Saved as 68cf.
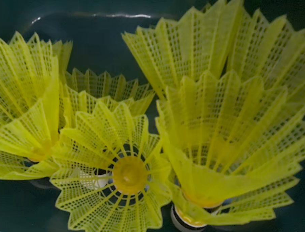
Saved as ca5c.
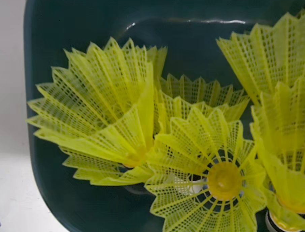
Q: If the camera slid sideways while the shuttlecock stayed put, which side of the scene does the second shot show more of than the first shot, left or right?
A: left
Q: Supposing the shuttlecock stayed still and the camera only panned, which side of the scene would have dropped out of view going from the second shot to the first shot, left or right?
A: left
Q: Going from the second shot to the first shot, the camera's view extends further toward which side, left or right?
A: right
